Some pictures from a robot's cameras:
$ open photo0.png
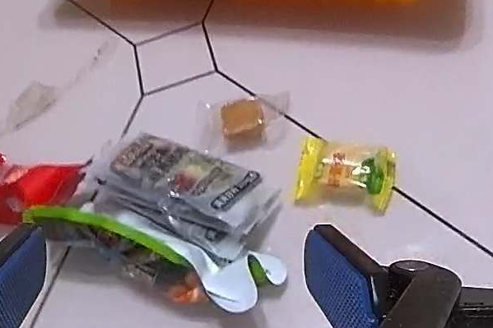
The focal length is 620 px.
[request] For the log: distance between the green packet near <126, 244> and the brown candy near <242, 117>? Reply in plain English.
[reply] About 8.9 cm.
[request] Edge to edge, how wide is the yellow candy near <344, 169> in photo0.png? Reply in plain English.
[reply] Maybe 2.8 cm.
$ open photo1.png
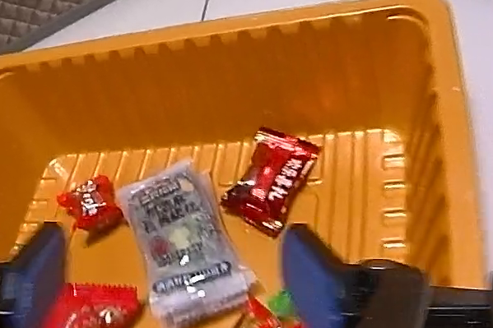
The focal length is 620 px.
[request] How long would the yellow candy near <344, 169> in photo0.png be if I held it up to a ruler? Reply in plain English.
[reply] Approximately 4.6 cm.
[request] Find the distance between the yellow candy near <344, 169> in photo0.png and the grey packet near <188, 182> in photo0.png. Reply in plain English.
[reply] Close to 7.0 cm.
